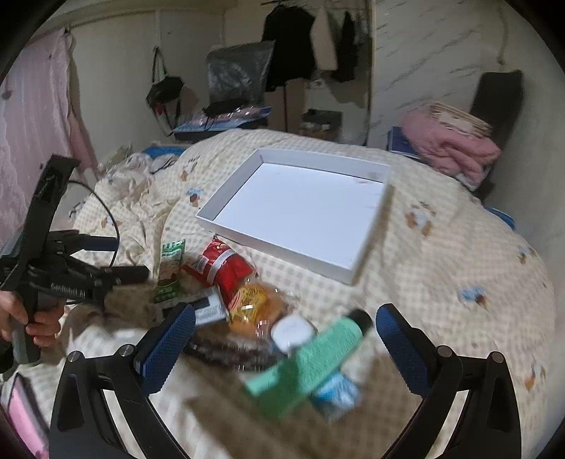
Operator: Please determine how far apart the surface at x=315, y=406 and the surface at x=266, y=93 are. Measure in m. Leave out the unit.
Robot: 1.864
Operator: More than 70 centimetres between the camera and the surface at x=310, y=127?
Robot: Yep
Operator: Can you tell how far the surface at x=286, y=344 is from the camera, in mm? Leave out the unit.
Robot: 222
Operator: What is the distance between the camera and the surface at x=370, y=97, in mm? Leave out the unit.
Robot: 1115
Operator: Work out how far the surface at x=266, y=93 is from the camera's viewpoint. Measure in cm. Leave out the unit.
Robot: 144.3
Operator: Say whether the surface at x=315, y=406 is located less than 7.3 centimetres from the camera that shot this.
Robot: Nope
